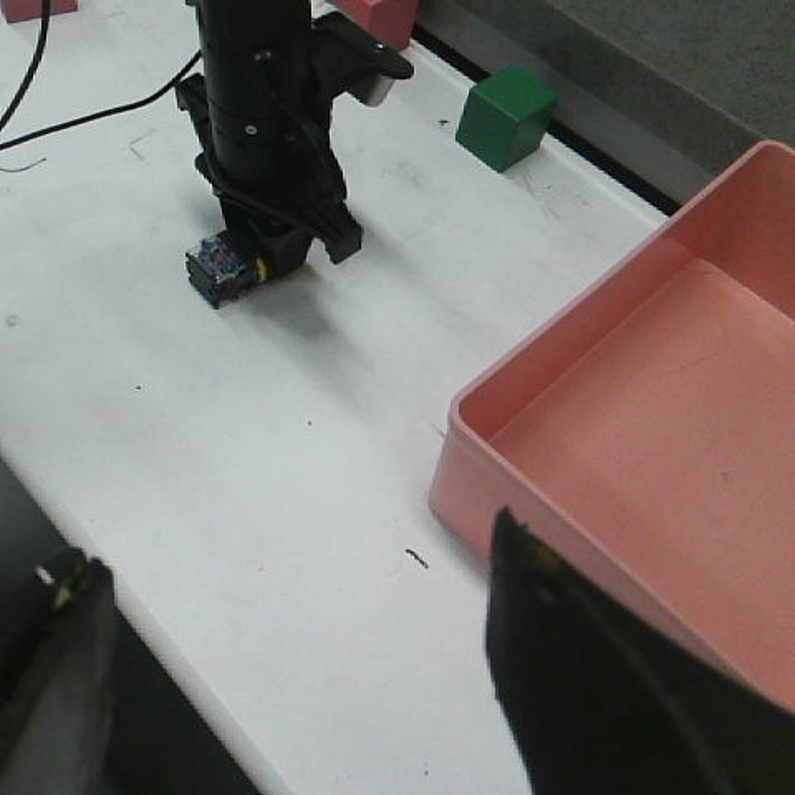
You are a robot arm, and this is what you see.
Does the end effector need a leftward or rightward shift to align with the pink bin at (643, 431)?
right
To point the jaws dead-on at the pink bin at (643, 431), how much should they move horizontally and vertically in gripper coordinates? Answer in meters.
0.215 meters right, then 0.134 meters down
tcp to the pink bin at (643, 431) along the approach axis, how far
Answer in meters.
about 0.359 meters
